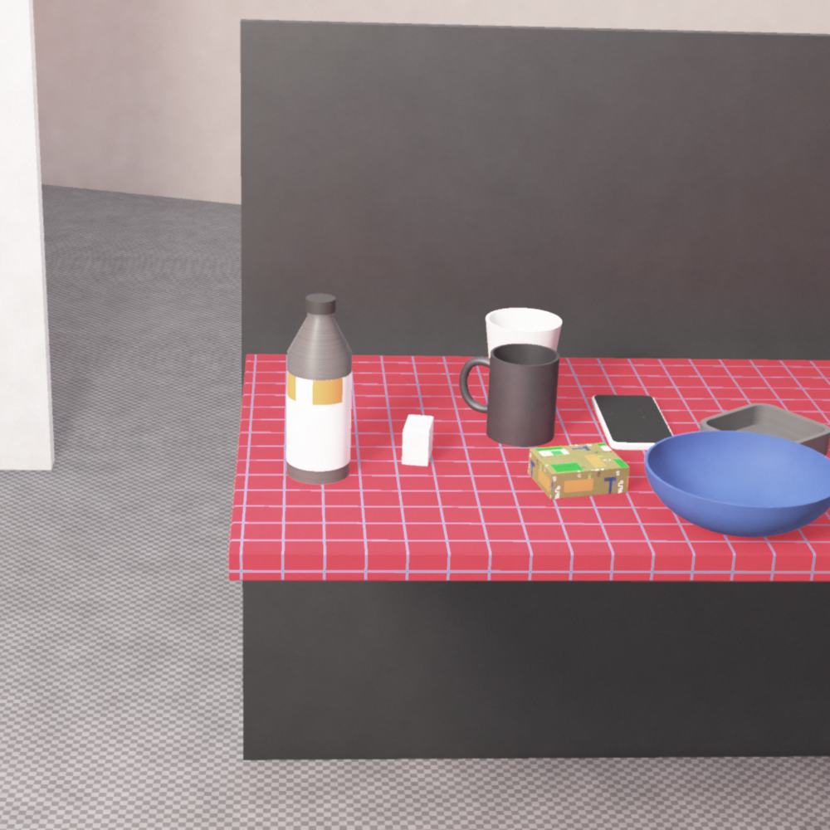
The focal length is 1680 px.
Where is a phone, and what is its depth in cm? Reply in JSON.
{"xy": [631, 421], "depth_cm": 187.0}
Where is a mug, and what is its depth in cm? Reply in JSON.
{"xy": [517, 393], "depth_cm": 178.8}
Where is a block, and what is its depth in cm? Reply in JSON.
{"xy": [417, 440], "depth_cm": 174.1}
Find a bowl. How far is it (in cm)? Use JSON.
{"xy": [739, 481], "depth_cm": 171.1}
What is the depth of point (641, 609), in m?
2.362
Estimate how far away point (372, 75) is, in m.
2.065
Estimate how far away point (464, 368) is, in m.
1.839
